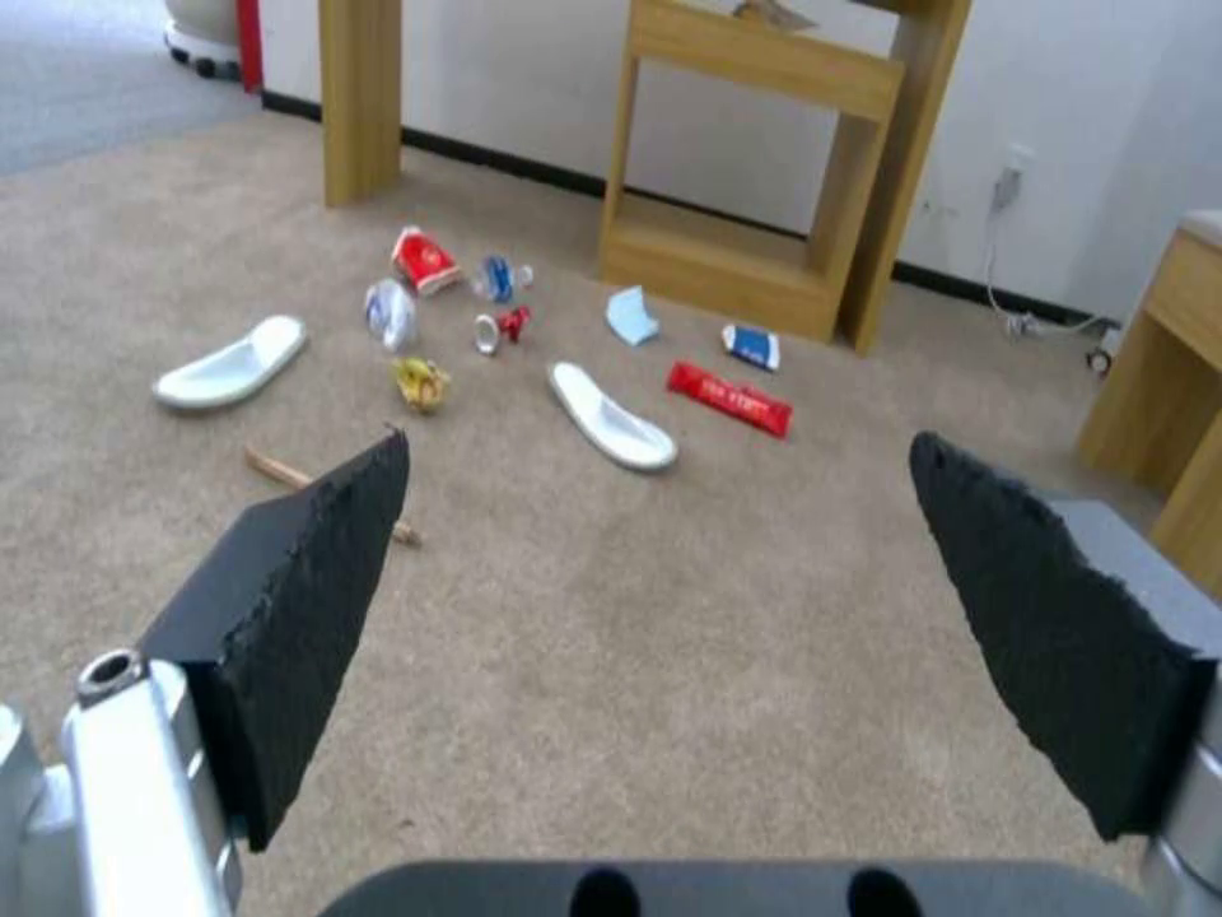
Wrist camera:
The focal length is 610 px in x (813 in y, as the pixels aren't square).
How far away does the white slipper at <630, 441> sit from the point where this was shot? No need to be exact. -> Approximately 945 mm
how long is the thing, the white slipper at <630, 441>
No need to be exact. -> Approximately 242 mm
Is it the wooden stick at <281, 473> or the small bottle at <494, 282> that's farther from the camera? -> The small bottle
